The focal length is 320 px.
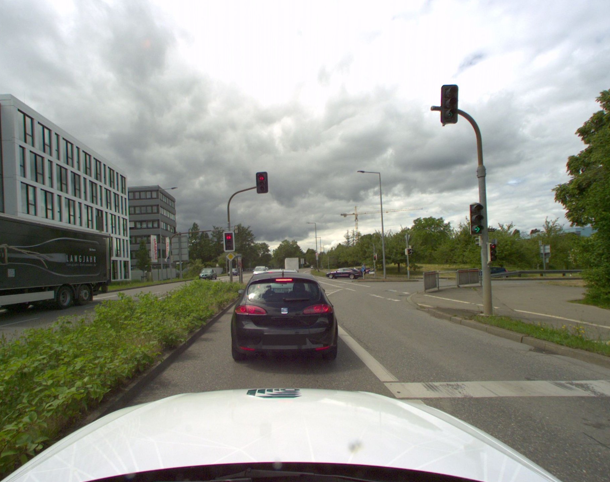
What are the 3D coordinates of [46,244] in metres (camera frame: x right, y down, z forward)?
(-9.88, 0.12, 11.36)

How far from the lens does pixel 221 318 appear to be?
9.28 m

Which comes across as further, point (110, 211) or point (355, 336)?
point (110, 211)

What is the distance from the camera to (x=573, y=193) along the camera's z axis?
2183cm

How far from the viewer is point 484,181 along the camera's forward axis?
9517mm

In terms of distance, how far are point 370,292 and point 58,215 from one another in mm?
36257

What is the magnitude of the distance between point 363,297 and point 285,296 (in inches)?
441

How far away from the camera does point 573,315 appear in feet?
32.7

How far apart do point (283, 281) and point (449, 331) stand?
4693mm

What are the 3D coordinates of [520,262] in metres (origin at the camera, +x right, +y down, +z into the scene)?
(26.48, 2.80, 43.61)

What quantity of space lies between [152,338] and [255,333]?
2024 mm

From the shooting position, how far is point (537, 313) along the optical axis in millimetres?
10214

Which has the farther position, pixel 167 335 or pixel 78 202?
pixel 78 202

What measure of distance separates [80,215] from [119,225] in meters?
10.8

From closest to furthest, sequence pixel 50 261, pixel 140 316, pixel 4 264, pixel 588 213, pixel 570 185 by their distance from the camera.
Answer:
pixel 140 316 → pixel 4 264 → pixel 50 261 → pixel 588 213 → pixel 570 185

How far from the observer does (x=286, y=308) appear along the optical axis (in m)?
4.81

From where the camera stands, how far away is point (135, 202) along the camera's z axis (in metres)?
70.1

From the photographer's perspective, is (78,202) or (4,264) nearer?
(4,264)

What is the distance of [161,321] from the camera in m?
6.11

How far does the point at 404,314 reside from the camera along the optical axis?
10.2 m

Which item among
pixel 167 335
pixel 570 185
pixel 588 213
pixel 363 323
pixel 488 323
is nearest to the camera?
pixel 167 335

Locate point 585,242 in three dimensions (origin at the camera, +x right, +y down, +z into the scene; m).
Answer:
(9.85, 0.12, 12.78)

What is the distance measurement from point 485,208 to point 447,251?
46402 mm
